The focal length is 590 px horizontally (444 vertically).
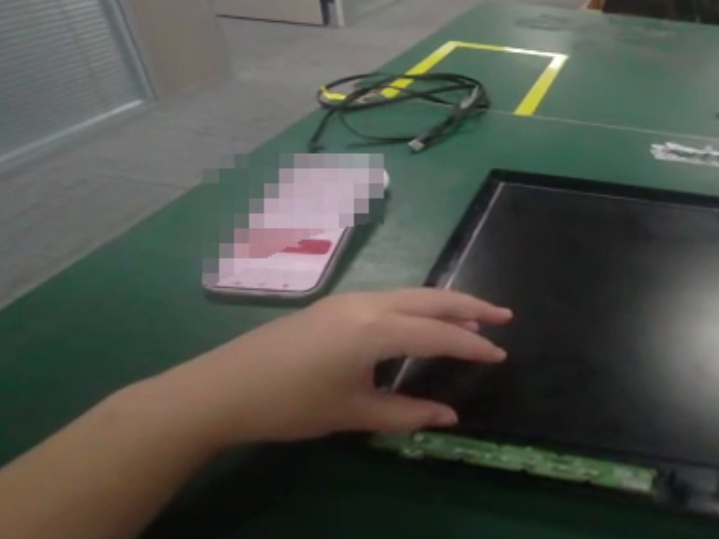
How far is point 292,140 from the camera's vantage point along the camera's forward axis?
24.12 inches

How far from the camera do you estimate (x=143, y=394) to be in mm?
308

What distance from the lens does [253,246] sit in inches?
18.14

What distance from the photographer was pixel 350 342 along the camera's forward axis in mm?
304

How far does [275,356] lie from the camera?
308mm

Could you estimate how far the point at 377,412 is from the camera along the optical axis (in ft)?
1.072

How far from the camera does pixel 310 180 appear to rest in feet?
1.553

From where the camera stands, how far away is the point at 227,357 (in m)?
0.317

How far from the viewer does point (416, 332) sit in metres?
0.314
